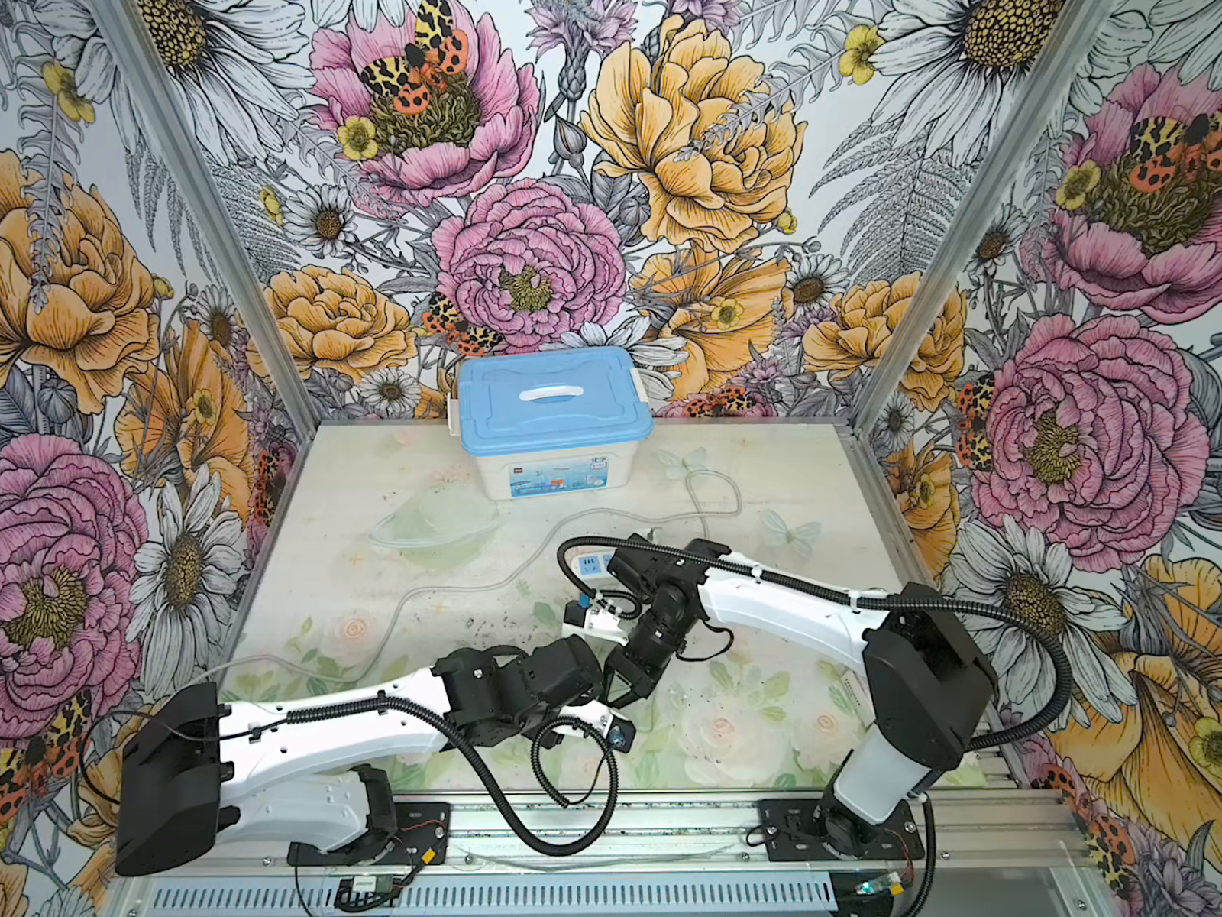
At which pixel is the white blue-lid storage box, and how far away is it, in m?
(535, 422), 0.999 m
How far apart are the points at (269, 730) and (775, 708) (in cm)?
70.0
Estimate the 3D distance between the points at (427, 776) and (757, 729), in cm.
47.6
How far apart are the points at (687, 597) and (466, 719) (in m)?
0.265
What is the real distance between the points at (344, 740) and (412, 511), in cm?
65.9
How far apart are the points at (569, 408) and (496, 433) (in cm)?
13.9
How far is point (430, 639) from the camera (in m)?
0.933
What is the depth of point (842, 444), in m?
1.217
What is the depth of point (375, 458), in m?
1.183
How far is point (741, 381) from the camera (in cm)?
121.1
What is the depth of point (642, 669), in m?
0.696
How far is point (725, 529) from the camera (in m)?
1.067
